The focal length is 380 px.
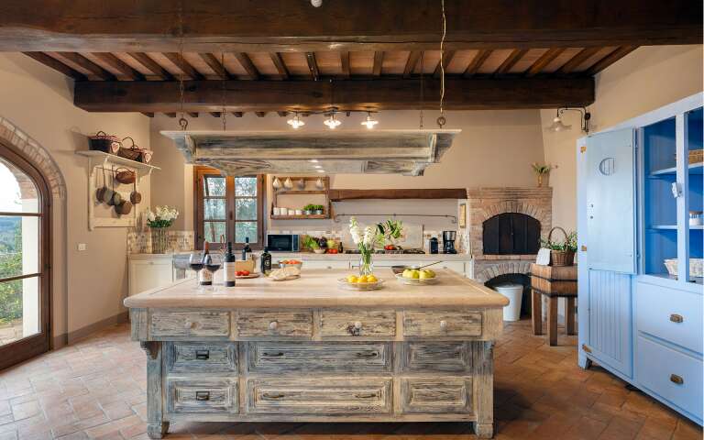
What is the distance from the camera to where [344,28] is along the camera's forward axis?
2.85 meters

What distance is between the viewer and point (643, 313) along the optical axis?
301cm

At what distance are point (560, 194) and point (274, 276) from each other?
457 cm

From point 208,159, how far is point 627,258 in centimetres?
339

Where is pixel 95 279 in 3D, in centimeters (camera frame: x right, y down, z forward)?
(-333, 77, 493)

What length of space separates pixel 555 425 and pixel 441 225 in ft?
12.8

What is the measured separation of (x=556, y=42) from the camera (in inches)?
119

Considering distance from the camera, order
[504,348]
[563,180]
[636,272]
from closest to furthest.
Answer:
[636,272]
[504,348]
[563,180]

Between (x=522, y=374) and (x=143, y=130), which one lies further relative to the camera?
(x=143, y=130)

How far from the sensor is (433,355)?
2.49 meters

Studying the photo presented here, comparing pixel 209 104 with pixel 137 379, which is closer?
pixel 137 379

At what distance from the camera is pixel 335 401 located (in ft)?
8.16

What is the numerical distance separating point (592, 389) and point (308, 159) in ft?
10.0

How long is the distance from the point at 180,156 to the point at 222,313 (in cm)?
461

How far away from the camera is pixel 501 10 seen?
2.83 m

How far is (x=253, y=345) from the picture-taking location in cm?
251

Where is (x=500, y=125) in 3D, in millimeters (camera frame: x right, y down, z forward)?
(2398, -1528, 6109)

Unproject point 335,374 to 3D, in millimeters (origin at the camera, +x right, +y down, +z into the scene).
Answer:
(-112, 1022, 2512)

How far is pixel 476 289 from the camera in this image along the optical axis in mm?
2682

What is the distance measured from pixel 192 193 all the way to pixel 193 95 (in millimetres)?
2233

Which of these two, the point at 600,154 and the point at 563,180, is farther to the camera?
the point at 563,180

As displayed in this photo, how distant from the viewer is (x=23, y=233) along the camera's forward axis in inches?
156

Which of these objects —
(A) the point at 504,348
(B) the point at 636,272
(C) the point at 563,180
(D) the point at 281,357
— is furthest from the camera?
(C) the point at 563,180
